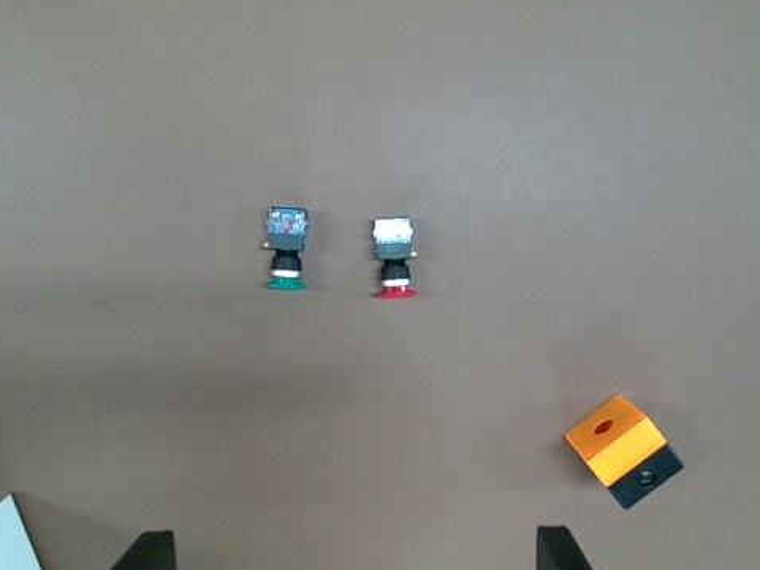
Prompt: Estimate the distance from the camera to the orange block. Answer in a sentence.
Response: From the lens, the orange block is about 22.7 in away.

Prompt: How much is the width of the orange block? Answer in a sentence.
Response: A gripper closing on the orange block needs an opening of about 2.7 in.

